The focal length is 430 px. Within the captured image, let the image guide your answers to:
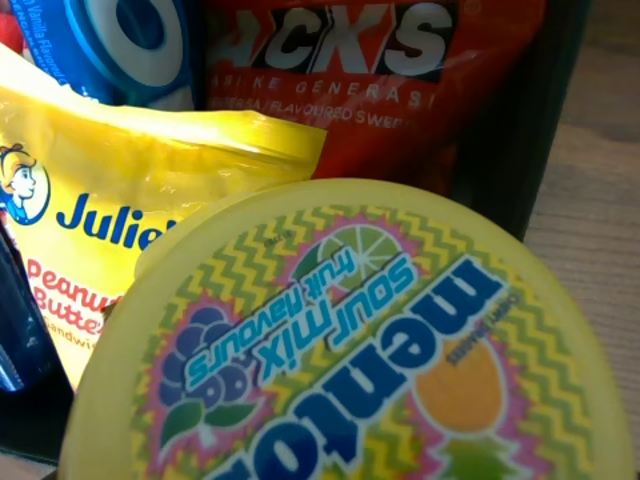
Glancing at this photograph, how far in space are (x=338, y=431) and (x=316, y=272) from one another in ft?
0.08

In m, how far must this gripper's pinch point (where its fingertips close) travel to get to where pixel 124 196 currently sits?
0.07

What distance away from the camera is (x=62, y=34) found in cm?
9.7

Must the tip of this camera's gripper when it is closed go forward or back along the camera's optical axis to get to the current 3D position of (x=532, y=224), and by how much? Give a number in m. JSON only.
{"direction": "forward", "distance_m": 0.062}

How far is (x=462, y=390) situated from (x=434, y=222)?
0.03m

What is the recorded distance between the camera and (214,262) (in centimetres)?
7.6

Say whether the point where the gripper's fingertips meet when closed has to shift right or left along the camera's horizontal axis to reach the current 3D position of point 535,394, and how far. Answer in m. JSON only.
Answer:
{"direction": "right", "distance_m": 0.029}

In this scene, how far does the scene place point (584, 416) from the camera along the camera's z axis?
62 mm

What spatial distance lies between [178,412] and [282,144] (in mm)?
56

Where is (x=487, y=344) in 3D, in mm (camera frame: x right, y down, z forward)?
(26, 16, 66)

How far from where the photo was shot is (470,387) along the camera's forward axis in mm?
63

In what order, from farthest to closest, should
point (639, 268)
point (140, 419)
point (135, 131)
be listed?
point (639, 268) > point (135, 131) > point (140, 419)

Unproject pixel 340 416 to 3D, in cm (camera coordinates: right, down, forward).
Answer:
(0.3, 2.5, 6.1)

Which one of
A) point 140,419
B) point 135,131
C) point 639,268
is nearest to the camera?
point 140,419

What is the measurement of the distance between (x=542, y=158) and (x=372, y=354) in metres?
0.05

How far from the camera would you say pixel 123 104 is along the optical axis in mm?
103

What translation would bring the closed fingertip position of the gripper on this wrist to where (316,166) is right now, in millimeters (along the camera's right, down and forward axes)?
(-3, -52, 6)

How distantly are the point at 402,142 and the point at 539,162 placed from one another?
0.03 meters

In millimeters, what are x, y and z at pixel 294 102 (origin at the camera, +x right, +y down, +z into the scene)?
(-6, -35, 108)

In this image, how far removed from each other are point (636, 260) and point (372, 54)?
0.12 m

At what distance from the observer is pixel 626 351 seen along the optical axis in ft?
0.54

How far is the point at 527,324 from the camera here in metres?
0.07

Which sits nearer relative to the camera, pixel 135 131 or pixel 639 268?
pixel 135 131

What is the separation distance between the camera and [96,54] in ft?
0.33

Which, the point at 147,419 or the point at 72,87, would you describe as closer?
the point at 147,419

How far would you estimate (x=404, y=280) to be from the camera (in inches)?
2.84

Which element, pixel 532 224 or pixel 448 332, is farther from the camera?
pixel 532 224
